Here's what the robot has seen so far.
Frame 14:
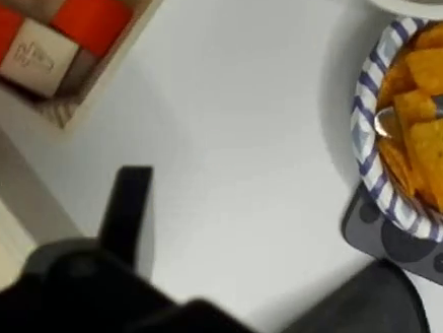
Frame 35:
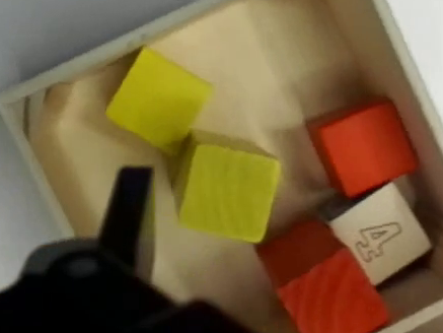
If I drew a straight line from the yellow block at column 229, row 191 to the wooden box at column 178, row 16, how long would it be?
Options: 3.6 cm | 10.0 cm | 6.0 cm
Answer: 6.0 cm
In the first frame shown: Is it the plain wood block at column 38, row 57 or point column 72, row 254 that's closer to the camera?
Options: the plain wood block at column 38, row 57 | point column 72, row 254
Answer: point column 72, row 254
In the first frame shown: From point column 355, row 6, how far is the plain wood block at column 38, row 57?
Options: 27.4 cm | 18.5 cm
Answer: 18.5 cm
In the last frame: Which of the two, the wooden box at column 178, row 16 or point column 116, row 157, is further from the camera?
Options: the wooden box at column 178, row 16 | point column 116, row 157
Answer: point column 116, row 157
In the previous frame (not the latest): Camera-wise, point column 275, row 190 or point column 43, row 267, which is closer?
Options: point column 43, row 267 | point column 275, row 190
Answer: point column 43, row 267
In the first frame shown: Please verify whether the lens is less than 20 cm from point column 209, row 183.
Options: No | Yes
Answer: No
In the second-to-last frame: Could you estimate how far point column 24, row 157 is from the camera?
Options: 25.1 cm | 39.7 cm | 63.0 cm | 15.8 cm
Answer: 39.7 cm
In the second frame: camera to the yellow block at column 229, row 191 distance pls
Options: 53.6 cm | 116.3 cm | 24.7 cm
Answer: 24.7 cm
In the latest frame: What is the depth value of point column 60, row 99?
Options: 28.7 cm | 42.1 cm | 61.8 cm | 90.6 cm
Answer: 28.7 cm
